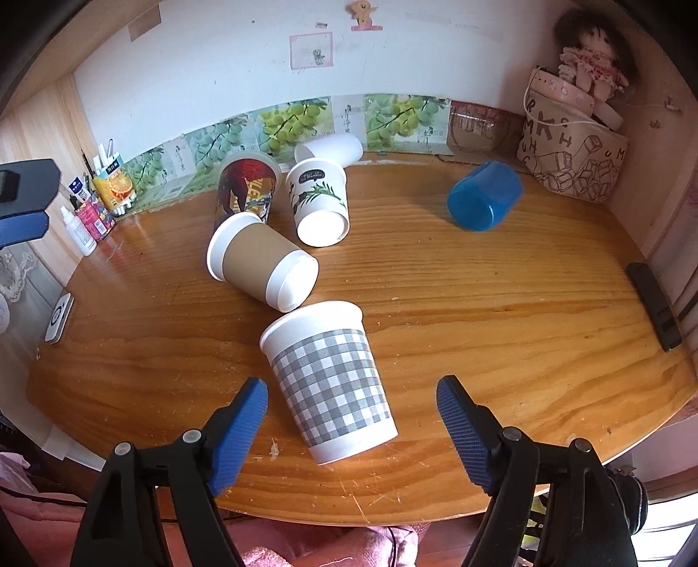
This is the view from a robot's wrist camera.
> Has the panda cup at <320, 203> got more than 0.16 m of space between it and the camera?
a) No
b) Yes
b) Yes
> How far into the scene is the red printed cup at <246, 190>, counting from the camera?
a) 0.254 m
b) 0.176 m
a) 0.254 m
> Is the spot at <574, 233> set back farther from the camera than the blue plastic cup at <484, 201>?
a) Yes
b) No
a) Yes
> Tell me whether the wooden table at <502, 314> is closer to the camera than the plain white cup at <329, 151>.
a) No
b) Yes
b) Yes
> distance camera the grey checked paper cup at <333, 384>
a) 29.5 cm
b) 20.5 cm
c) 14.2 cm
c) 14.2 cm
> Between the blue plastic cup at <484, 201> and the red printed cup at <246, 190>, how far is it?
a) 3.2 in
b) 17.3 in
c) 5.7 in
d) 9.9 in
d) 9.9 in
